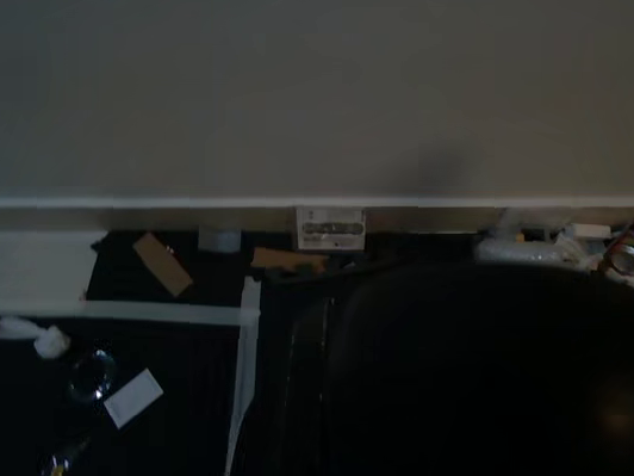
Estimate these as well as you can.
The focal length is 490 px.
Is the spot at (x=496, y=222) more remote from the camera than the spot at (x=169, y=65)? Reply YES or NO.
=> YES
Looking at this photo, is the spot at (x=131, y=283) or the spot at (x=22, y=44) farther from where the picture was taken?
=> spot at (x=131, y=283)
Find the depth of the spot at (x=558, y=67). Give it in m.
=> 0.526
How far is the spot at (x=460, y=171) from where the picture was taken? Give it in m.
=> 0.695
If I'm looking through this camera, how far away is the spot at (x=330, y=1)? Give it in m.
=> 0.471
